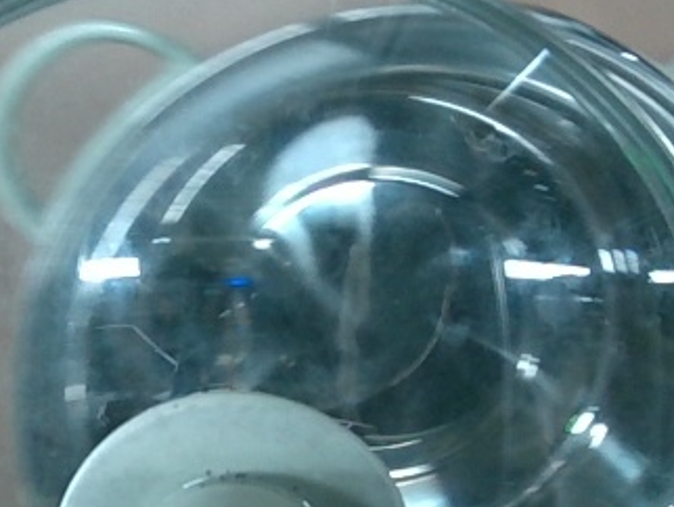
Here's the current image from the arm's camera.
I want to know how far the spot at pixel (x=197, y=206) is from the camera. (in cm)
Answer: 25.3 cm.
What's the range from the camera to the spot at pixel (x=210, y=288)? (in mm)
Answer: 260 mm.
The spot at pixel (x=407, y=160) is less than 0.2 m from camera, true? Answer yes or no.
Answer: No.
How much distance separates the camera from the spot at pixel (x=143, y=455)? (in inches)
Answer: 6.0 in.
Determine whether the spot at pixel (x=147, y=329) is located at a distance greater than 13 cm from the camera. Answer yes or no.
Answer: Yes.
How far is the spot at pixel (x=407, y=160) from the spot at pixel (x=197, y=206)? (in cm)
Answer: 6.6 cm.
